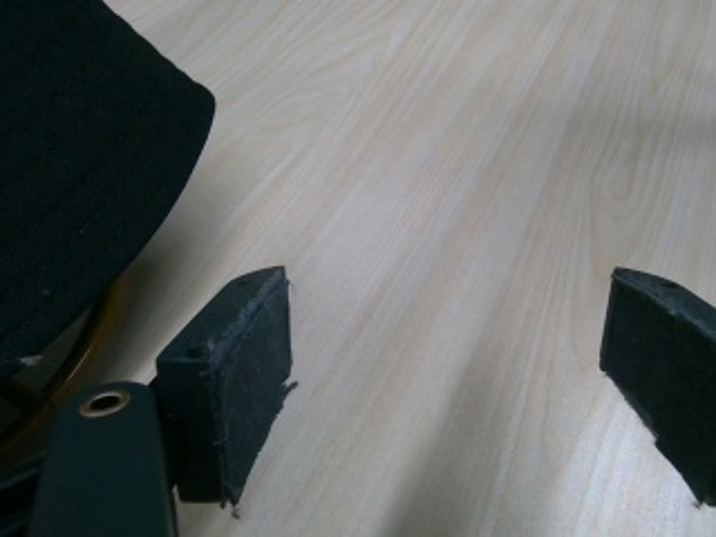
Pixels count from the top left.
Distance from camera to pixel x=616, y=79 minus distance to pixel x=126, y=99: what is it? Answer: Approx. 14.0 cm.
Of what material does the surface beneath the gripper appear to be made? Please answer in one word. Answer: Wood
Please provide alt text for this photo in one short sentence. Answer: Two dark gripper fingers are spread apart above a pale surface, with a dark fabric-like object at the upper left.
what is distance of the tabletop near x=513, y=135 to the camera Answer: Approx. 25.1 cm.
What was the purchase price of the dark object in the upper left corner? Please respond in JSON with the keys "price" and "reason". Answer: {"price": null, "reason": "The price cannot be determined from the photo."}
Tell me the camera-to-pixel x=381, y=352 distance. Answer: Approx. 18.0 cm.
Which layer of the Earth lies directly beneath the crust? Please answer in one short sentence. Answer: The mantle lies directly beneath the Earth's crust.
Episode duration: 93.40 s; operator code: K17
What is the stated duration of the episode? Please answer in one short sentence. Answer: The stated duration of the episode is 93.40 s.
